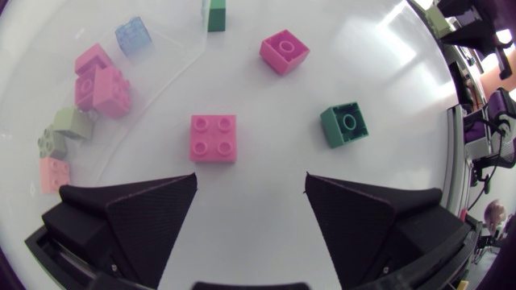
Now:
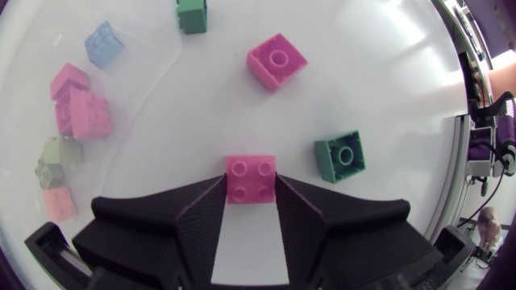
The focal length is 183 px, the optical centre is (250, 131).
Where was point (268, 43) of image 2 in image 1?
[277, 36]
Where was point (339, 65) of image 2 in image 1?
[333, 59]
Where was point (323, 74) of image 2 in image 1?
[321, 65]
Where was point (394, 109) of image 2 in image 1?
[387, 96]
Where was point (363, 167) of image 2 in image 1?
[366, 133]
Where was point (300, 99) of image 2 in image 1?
[304, 82]
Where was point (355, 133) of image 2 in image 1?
[355, 103]
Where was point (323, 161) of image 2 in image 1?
[331, 129]
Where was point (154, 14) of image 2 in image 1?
[178, 17]
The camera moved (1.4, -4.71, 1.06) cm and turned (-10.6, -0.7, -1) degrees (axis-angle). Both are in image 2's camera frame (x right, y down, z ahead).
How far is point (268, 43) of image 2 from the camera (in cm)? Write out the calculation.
Same point in image 1: (277, 36)
Lens distortion: too large to triangulate
Estimated depth ≈ 11.5 cm
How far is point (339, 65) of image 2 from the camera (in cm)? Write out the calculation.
Same point in image 1: (333, 59)
Lens distortion: too large to triangulate
Estimated depth ≈ 14.3 cm
